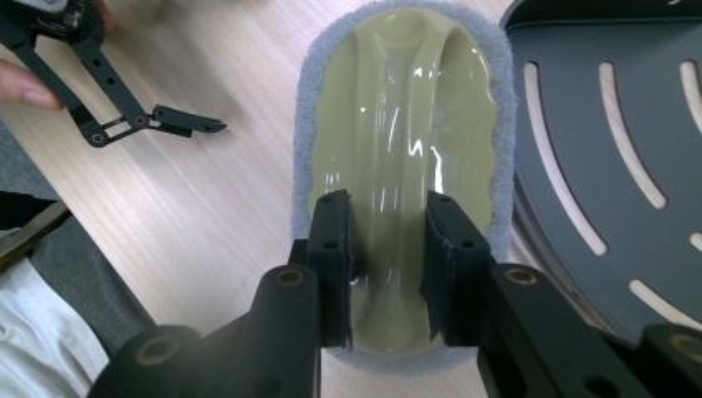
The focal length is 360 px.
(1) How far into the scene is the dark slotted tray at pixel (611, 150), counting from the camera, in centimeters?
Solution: 20.2 centimeters from the camera.
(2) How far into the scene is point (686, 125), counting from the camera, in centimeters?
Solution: 19.6 centimeters from the camera.
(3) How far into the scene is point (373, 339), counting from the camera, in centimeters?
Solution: 9.3 centimeters from the camera.
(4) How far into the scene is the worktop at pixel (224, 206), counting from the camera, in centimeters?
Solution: 24.3 centimeters from the camera.
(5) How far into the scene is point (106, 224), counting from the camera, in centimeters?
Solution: 25.8 centimeters from the camera.
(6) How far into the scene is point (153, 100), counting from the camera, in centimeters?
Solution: 24.9 centimeters from the camera.
